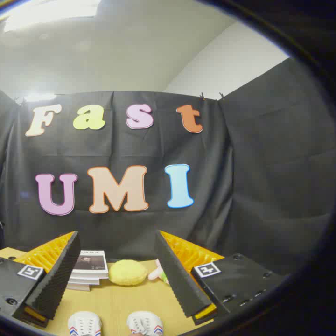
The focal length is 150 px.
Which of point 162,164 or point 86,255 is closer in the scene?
point 86,255

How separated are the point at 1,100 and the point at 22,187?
89.7 centimetres

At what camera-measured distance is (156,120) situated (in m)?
1.10

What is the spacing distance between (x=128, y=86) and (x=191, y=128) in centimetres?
159.0

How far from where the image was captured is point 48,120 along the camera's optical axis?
2.781ft

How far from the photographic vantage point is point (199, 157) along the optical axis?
110.3 cm

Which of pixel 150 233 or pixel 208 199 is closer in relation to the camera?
pixel 150 233

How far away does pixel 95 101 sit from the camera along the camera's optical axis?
100.8 centimetres

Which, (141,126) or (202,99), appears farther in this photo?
(202,99)

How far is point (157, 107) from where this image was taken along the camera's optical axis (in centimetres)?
113.8

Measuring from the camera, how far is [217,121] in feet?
4.05

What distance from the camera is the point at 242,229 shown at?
0.94 metres

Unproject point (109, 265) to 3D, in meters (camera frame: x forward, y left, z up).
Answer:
(0.550, 0.236, -0.539)

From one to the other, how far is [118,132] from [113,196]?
49.9 centimetres

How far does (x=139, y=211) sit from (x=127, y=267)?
447mm

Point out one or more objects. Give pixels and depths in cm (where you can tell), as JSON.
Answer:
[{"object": "wooden table", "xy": [118, 298]}, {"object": "yellow plush toy", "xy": [128, 272], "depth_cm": 45.9}]

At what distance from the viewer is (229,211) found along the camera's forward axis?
1.06 metres

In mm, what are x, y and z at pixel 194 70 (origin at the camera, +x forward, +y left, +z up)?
(1597, -480, 1429)
